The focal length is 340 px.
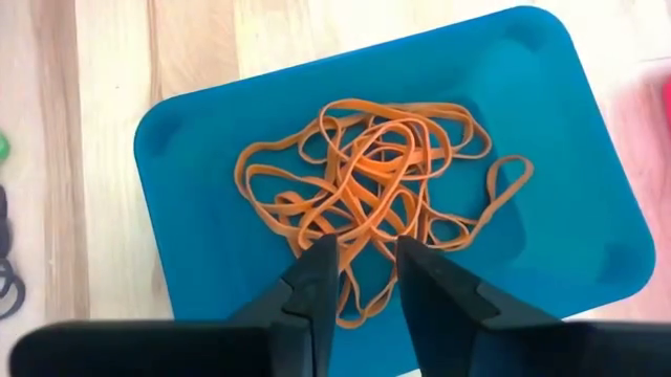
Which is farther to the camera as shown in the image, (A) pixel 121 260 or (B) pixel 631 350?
(A) pixel 121 260

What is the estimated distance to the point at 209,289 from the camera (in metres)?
0.156

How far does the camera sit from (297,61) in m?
0.207

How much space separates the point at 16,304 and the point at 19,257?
2.5 cm

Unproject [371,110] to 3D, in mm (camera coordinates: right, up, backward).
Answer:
(19, 44, -188)

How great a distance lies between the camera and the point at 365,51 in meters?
0.140

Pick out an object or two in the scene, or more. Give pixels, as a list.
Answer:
- blue basket [189,157]

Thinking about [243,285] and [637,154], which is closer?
[243,285]

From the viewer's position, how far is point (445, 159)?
0.628 feet

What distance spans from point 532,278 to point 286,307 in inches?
6.01

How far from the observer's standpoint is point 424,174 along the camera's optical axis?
0.185m

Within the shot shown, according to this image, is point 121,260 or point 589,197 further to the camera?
point 121,260

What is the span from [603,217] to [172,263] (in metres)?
0.181

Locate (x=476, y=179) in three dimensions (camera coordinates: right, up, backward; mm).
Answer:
(81, 6, -198)

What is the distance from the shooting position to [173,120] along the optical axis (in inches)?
5.42

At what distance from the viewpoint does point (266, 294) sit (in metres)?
0.066

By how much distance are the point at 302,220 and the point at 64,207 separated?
135 mm

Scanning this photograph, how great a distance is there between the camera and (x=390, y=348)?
0.179 m
